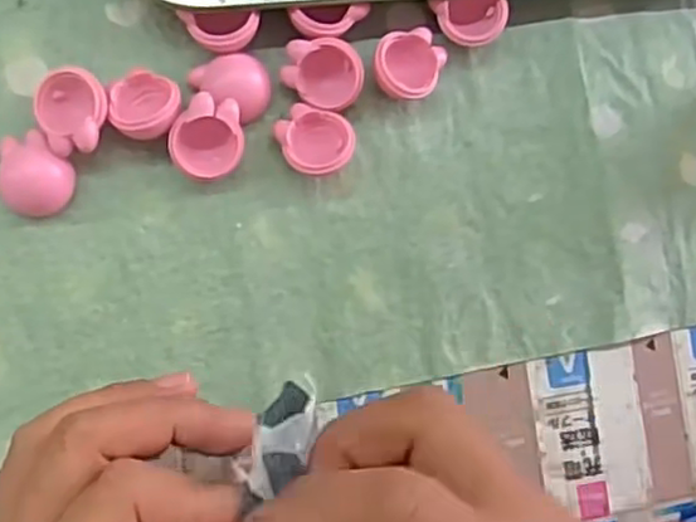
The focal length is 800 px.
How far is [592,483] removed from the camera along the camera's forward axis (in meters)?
0.361

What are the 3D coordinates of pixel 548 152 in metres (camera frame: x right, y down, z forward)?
(0.089, -0.048, 0.358)

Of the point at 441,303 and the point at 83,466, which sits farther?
the point at 441,303

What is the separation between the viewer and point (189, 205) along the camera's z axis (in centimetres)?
33.4

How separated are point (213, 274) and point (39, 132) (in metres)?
0.089

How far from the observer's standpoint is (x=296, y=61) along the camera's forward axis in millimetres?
327

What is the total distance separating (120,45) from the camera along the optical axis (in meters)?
0.331

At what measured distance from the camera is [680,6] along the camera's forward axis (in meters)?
0.370

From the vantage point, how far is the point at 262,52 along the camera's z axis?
0.339 meters

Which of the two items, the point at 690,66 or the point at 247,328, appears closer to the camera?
the point at 247,328

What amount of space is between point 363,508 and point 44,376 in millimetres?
171

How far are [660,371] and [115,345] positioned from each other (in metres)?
0.242

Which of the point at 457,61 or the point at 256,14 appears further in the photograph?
the point at 457,61

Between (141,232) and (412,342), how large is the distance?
125mm

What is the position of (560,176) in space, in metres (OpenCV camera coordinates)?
(0.095, -0.038, 0.359)

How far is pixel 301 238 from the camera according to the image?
34.1 centimetres

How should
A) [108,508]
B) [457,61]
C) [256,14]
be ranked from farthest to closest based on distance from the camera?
[457,61]
[256,14]
[108,508]

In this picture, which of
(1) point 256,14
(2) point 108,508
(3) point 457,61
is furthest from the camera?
(3) point 457,61

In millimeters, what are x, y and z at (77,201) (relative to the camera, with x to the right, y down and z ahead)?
(-111, -24, 326)

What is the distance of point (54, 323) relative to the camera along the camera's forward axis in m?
0.324

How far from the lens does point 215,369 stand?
33.2 cm

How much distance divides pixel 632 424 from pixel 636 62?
0.164 meters

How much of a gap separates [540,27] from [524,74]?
2.3cm
